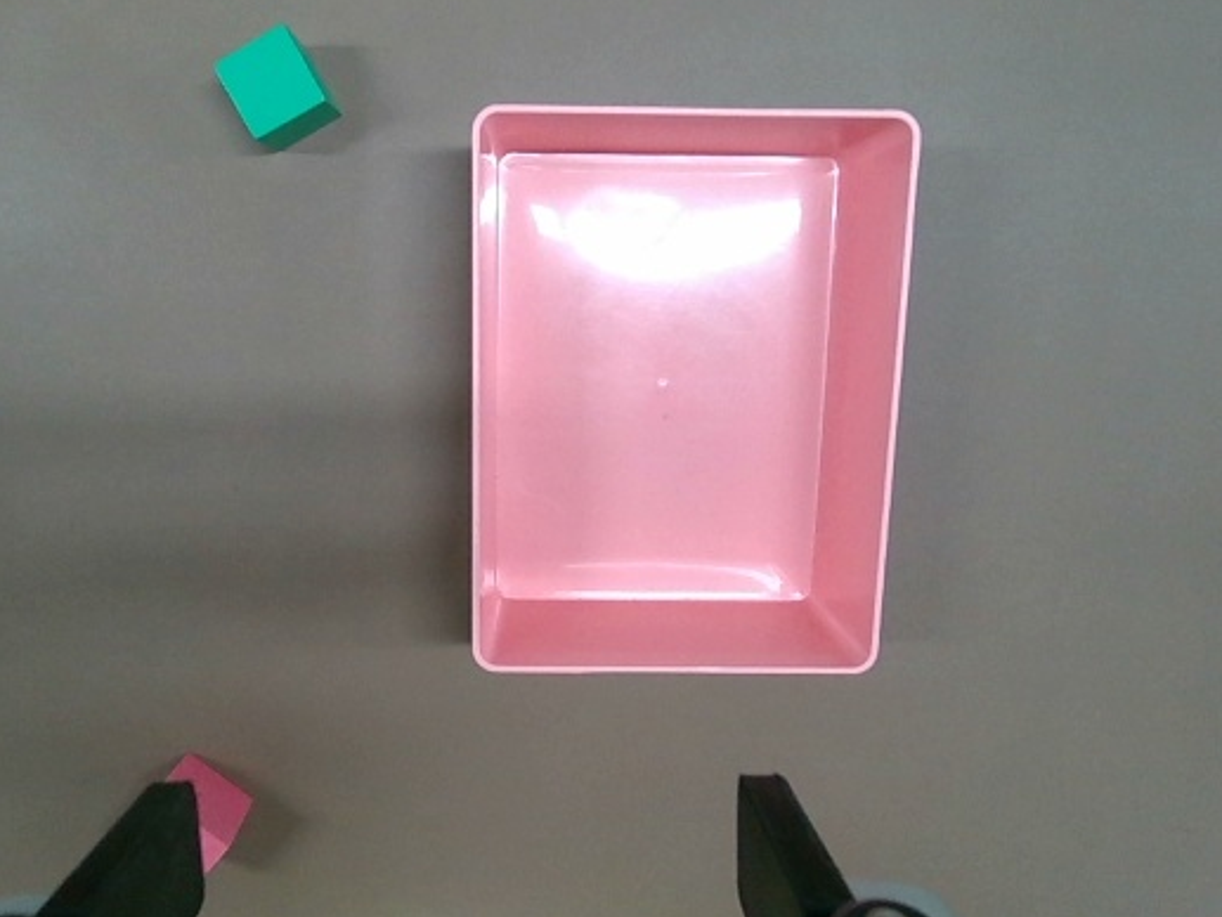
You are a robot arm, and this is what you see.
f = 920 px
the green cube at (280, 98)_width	0.050 m
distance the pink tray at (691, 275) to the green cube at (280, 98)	0.275 m
